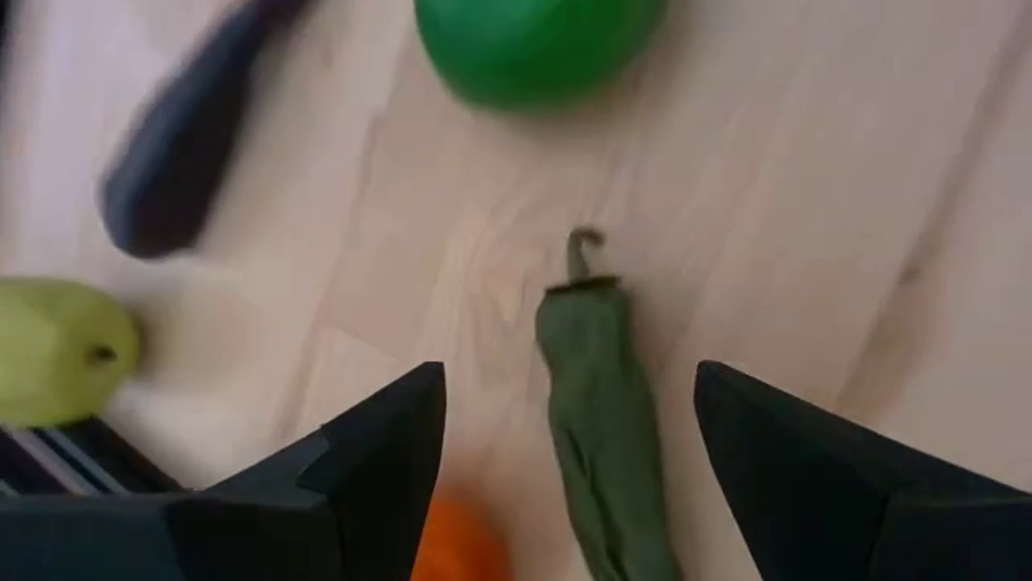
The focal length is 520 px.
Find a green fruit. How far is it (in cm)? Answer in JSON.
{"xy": [70, 341], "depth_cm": 23.2}
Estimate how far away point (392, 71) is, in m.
0.212
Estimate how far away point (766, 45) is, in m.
0.161
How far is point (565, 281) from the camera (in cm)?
18.6
